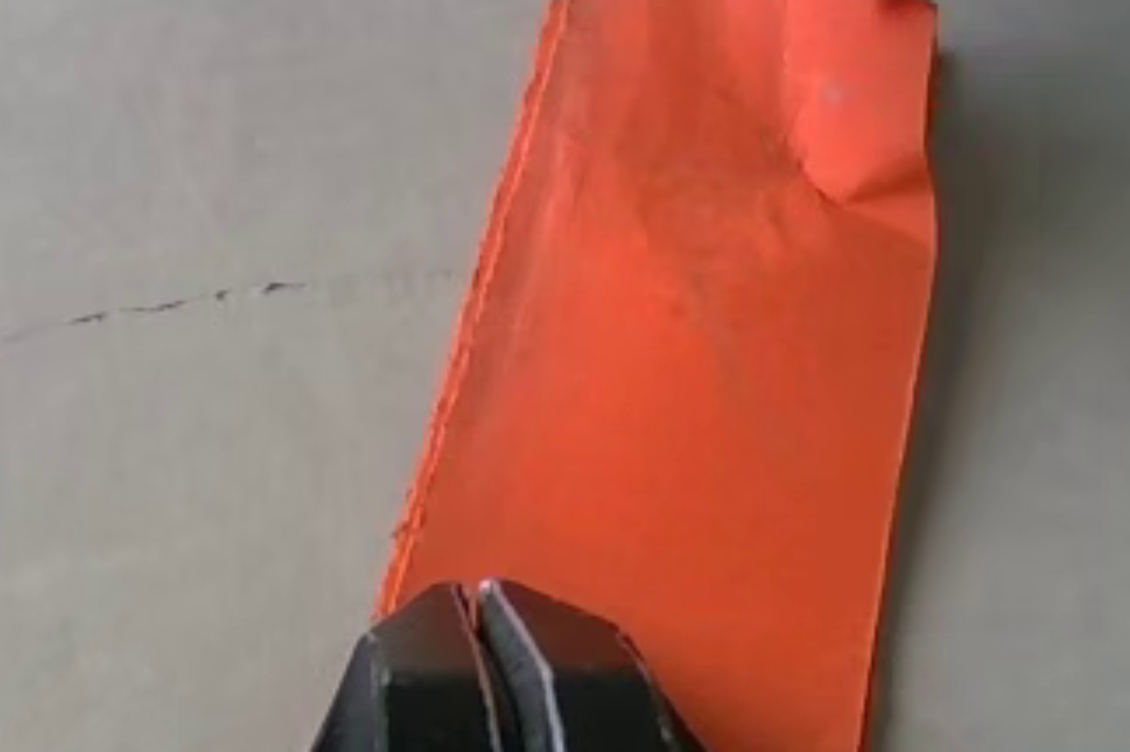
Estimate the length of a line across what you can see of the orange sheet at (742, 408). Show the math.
True size ≈ 3.7 cm
Edge pixels: (448, 373), (907, 429)
Size in the image = √((907 - 448)² + (429 - 373)²) = 462 px
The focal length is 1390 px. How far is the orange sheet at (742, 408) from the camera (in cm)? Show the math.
Distance from the camera = focal length · true size / size in the image = 1390 · 3.7 / 462 = 11.1 cm
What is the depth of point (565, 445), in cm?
11.2
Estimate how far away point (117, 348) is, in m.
0.124
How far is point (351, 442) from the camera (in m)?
0.117
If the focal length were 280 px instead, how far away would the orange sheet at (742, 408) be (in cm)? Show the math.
Distance from the camera = focal length · true size / size in the image = 280 · 3.7 / 462 = 2.2 cm
